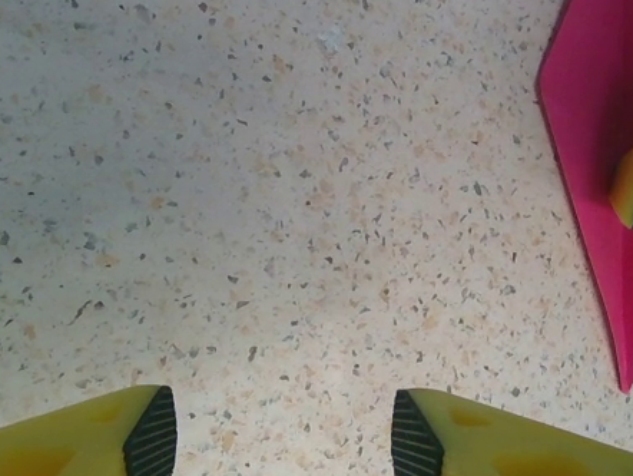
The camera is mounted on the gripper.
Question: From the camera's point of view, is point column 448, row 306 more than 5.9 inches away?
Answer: yes

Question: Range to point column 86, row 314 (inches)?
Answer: 5.4 inches

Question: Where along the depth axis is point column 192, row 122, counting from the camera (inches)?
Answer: 5.9 inches

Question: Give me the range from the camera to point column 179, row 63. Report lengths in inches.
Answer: 5.8 inches

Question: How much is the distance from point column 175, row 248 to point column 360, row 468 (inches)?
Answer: 3.5 inches

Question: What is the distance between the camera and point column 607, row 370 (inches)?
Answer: 9.1 inches

